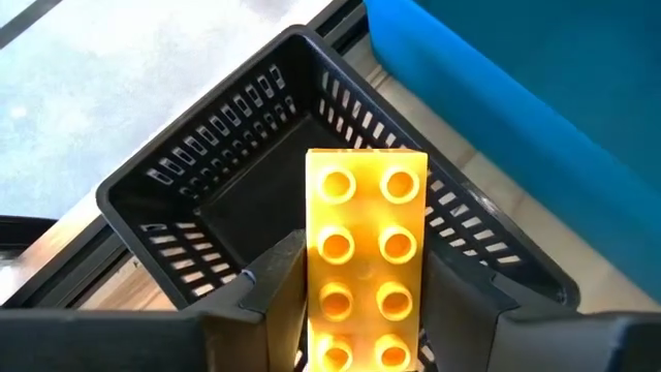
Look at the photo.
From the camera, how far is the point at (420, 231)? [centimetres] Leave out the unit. 8.8
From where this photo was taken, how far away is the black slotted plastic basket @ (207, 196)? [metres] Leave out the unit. 0.175
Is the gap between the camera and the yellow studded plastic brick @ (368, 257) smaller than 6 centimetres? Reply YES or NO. NO.
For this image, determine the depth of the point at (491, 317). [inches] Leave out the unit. 2.3
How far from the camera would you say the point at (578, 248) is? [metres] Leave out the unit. 0.172
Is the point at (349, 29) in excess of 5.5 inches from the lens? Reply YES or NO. YES.
